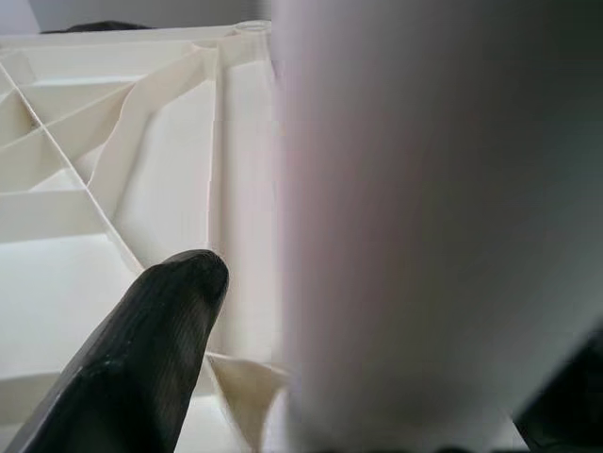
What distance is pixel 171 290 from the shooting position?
65 mm

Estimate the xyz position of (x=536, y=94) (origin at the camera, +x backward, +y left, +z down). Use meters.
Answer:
(-0.043, -0.027, -0.015)

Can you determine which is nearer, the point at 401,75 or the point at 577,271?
the point at 401,75

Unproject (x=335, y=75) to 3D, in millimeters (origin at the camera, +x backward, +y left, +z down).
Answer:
(-57, -5, -22)

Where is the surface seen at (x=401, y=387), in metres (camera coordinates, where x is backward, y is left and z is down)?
(-0.067, -0.018, 0.029)

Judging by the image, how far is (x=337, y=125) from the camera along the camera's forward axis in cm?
4.1

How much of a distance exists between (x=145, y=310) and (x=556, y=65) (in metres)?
0.070

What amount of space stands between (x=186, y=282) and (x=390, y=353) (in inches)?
1.47

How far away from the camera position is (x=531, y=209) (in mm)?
55

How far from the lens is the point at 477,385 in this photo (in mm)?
60

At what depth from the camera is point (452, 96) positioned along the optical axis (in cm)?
3.6

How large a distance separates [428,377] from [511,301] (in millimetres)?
19

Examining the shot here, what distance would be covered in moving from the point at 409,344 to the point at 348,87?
44mm

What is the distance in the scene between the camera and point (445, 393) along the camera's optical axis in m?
0.063

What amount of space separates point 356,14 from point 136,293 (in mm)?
66

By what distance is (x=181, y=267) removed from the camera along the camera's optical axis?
68 millimetres

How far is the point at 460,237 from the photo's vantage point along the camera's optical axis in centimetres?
4.9

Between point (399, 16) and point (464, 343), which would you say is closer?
point (399, 16)

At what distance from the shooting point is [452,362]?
6.3cm
